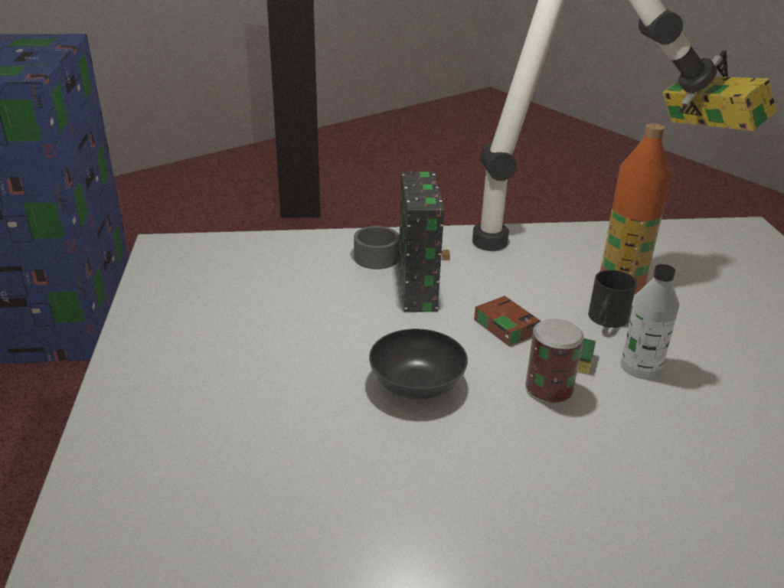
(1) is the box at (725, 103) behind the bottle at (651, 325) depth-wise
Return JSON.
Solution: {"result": true}
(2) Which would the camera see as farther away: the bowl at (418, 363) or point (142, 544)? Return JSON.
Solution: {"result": "bowl at (418, 363)"}
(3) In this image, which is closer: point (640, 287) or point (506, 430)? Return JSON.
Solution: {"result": "point (506, 430)"}
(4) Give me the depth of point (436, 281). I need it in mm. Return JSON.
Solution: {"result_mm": 1319}
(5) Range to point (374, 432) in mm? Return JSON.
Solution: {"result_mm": 1089}
